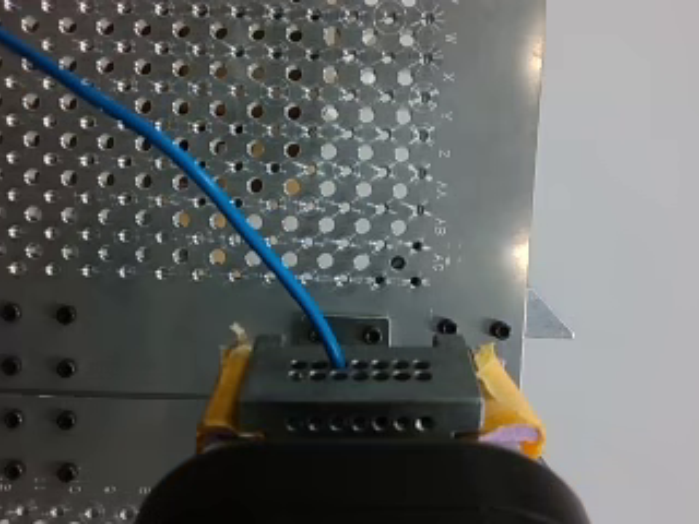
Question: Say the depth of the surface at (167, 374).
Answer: about 368mm

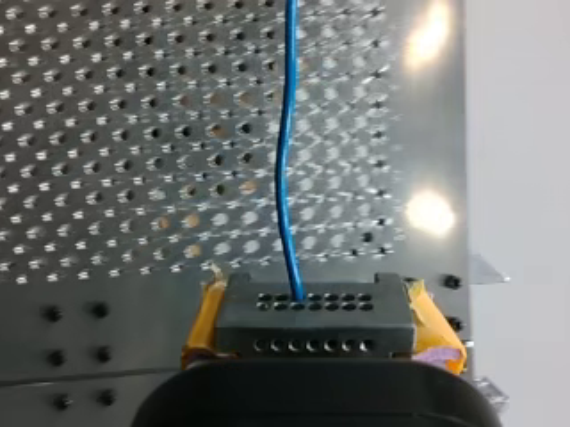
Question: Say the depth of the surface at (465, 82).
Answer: about 364mm

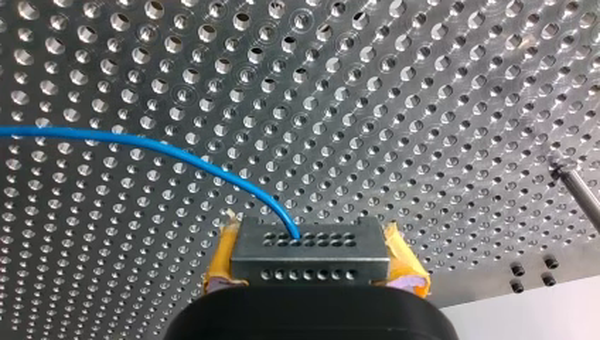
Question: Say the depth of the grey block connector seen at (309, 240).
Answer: about 119mm

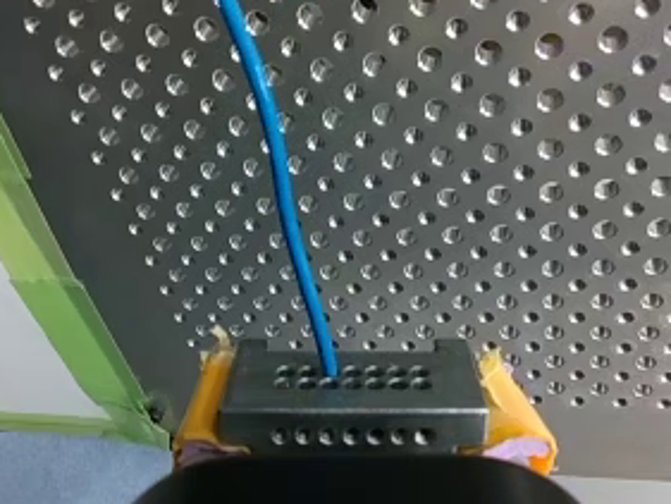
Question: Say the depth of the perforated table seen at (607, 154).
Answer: about 269mm

